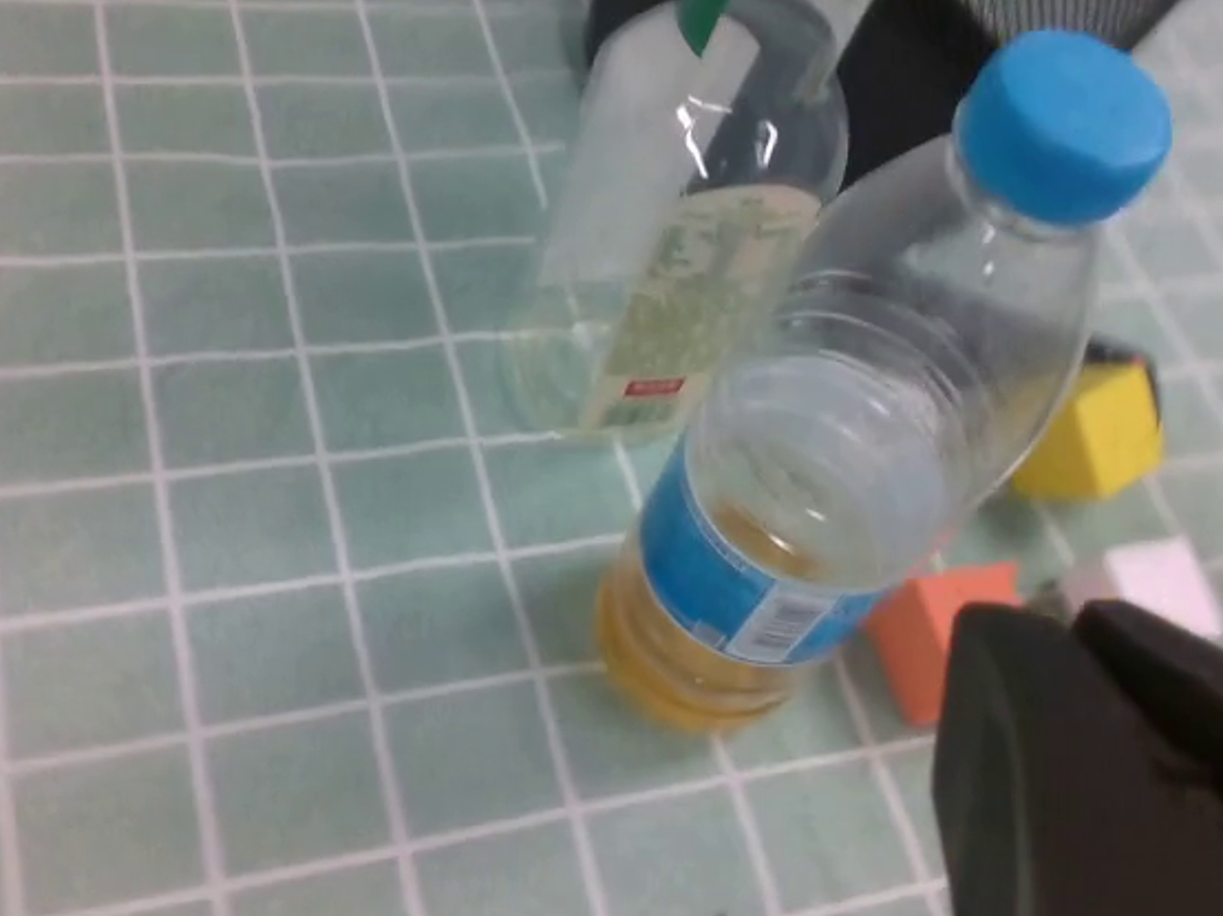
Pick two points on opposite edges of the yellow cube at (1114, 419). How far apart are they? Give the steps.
True size ≈ 5.4 cm
Opposite edges: (1068, 502), (1150, 358)
Size in pixels = √((1150 - 1068)² + (502 - 358)²) = 166 px
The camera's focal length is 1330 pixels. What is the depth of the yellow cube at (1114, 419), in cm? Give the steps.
Depth = focal length · true size / size in pixels = 1330 · 5.4 / 166 = 43.3 cm
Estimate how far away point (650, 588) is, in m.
0.335
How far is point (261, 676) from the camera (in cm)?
36.6
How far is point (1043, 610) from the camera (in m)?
0.432
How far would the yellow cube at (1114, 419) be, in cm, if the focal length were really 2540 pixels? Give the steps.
Depth = focal length · true size / size in pixels = 2540 · 5.4 / 166 = 82.6 cm
